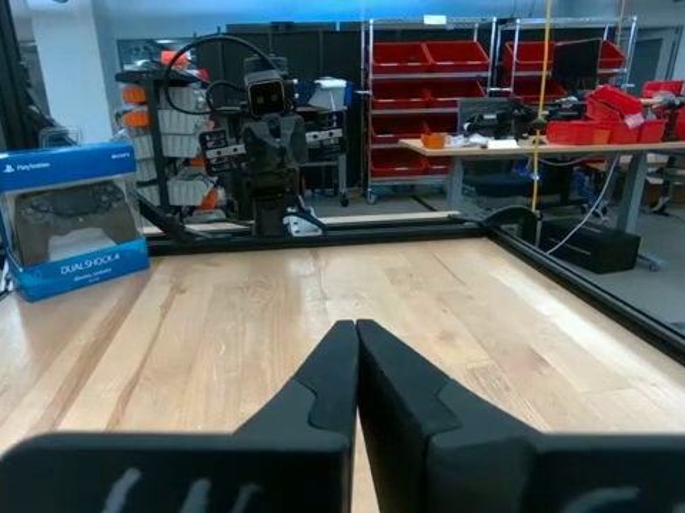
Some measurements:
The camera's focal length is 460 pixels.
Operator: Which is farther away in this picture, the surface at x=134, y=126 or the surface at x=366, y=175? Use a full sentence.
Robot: Out of the surface at x=134, y=126 and the surface at x=366, y=175, the one further from the camera is the surface at x=366, y=175.
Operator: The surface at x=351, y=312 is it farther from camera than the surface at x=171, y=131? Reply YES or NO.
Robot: NO
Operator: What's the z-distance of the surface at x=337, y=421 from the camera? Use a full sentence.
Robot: In camera coordinates, the surface at x=337, y=421 has a depth of 0.06 meters.
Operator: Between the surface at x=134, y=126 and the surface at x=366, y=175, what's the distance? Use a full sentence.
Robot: The direct distance between the surface at x=134, y=126 and the surface at x=366, y=175 works out to 2.31 meters.
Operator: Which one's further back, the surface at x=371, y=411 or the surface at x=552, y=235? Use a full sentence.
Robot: Between the surface at x=371, y=411 and the surface at x=552, y=235, the object deeper in the scene is the surface at x=552, y=235.
